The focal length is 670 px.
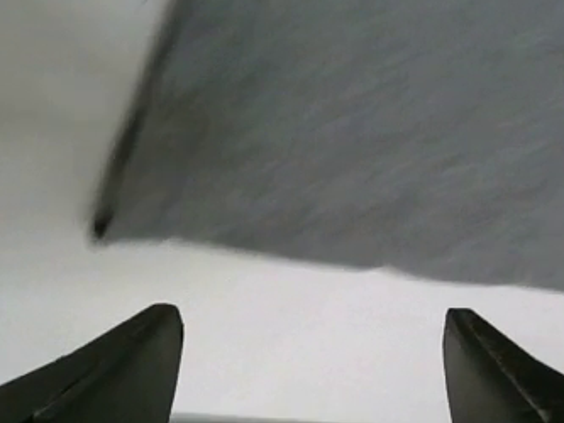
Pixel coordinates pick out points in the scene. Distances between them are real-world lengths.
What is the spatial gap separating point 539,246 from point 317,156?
0.13 meters

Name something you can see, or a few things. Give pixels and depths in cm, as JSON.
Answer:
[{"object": "mid-grey soft jersey shorts", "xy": [532, 54], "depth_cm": 22.0}]

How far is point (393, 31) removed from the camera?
202 mm

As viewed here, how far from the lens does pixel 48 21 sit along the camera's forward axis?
0.18 metres

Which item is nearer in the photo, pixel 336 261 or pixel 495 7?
pixel 495 7

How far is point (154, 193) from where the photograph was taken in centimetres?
22.2

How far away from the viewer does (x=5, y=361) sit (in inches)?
10.30

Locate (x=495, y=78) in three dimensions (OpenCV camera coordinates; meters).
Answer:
(0.073, -0.045, 0.223)

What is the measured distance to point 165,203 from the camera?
22.6cm

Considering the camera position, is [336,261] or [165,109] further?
[336,261]

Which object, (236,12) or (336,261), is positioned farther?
(336,261)

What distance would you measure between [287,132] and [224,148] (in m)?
0.02

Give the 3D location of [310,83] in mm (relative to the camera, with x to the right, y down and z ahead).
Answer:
(9, -39, 207)

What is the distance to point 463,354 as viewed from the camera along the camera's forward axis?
0.12 meters

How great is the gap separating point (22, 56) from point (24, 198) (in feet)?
0.16

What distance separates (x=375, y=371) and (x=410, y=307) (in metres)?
0.05

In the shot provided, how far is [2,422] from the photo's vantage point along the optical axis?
8.4 centimetres

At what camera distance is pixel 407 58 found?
20.9 cm
